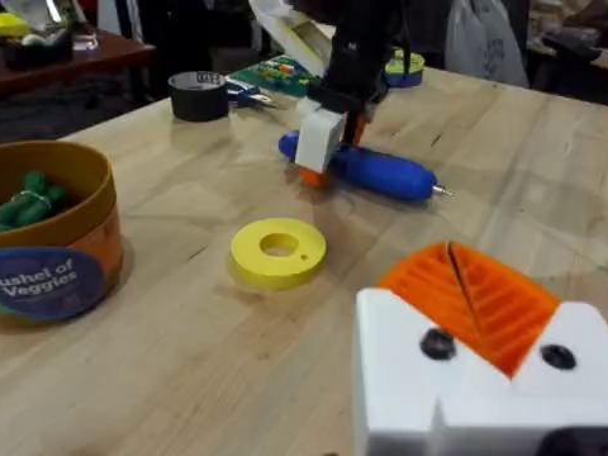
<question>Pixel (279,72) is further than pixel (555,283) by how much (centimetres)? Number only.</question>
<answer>45.9</answer>
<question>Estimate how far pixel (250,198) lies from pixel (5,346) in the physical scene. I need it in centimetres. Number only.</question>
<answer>26.6</answer>
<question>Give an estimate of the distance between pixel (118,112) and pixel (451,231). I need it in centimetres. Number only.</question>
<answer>295.6</answer>
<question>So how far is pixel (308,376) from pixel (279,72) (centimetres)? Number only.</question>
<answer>67.5</answer>
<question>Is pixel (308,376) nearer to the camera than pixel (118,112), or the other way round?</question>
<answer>pixel (308,376)</answer>
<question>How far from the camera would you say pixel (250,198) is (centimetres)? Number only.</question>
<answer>53.1</answer>
